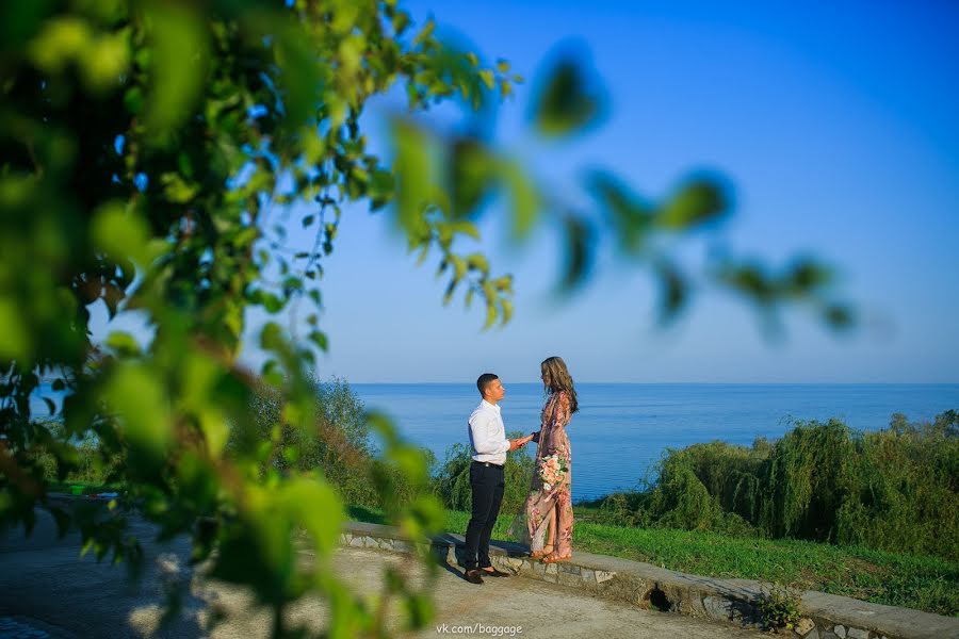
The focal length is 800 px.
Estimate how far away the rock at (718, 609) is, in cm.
569.5
